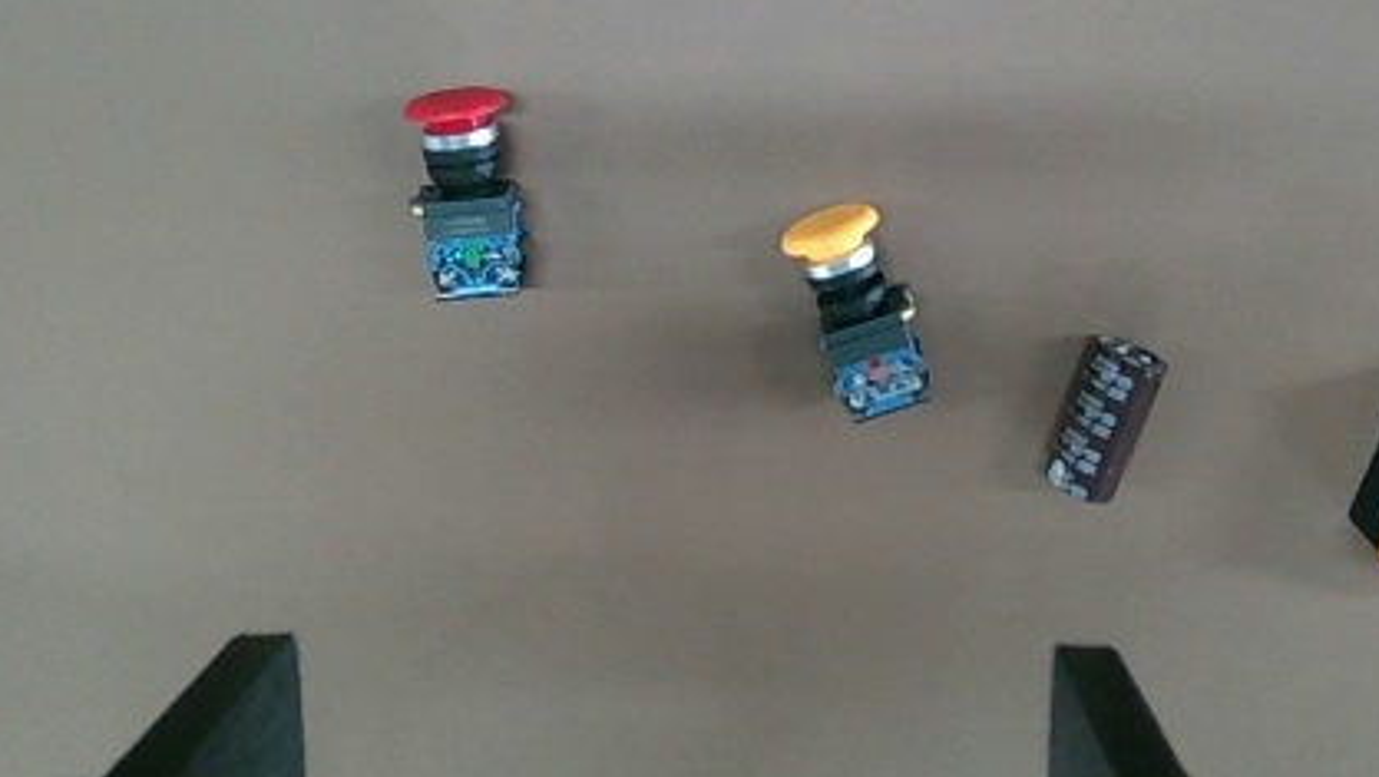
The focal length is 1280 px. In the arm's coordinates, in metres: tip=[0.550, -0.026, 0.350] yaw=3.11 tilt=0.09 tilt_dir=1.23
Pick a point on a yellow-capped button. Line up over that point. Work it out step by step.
Yellow-capped button: pixel (825, 236)
Going straight down, the gripper lands at: (759, 183)
Error right in the image ≈ 0.026 m
Error up in the image ≈ -0.016 m
Image right, in the arm's axes = (cos(yaw), sin(yaw)) = (cos(3.11), sin(3.11)) = (-1.000, 0.032)
Image up, in the arm's axes = (-sin(yaw), cos(yaw)) = (-0.032, -1.000)
Move = error right × image right + error up × image up = 0.026 × (-1.000, 0.032) + (-0.016) × (-0.032, -1.000) = (-0.025, 0.017) m
Target = tip + move = (0.550, -0.026) + (-0.025, 0.017) = (0.525, -0.009) m
Distance to move = √((-0.025)² + 0.017²) = 0.030 m
Already lined up (within 0.02 m)? 0.030 ≥ 0.02, so no
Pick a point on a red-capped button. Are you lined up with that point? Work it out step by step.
Red-capped button: pixel (467, 107)
Going straight down, the gripper lands at: (759, 183)
Error right in the image ≈ -0.108 m
Error up in the image ≈ 0.035 m
Image right, in the arm's axes = (cos(yaw), sin(yaw)) = (cos(3.11), sin(3.11)) = (-1.000, 0.032)
Image up, in the arm's axes = (-sin(yaw), cos(yaw)) = (-0.032, -1.000)
Move = error right × image right + error up × image up = -0.108 × (-1.000, 0.032) + 0.035 × (-0.032, -1.000) = (0.107, -0.038) m
Target = tip + move = (0.550, -0.026) + (0.107, -0.038) = (0.657, -0.064) m
Distance to move = √(0.107² + (-0.038)²) = 0.114 m
Lined up (within 0.02 m)? 0.114 ≥ 0.02, so no
